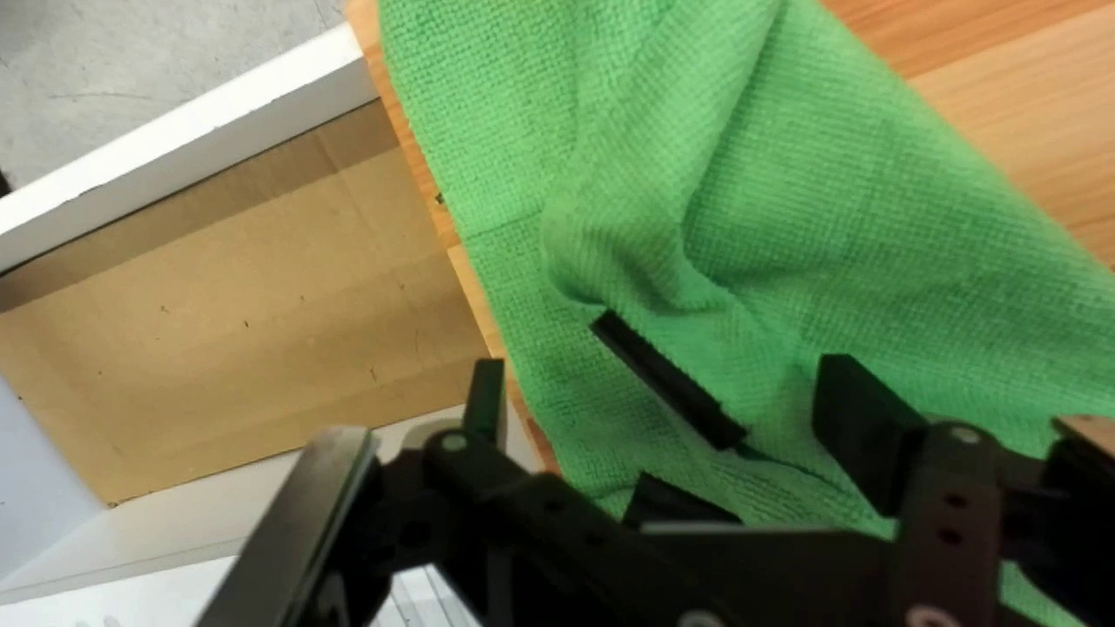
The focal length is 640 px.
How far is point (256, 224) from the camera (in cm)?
32.1
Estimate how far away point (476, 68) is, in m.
0.177
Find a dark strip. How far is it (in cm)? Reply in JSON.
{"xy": [667, 378], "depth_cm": 15.8}
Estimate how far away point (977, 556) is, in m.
0.077
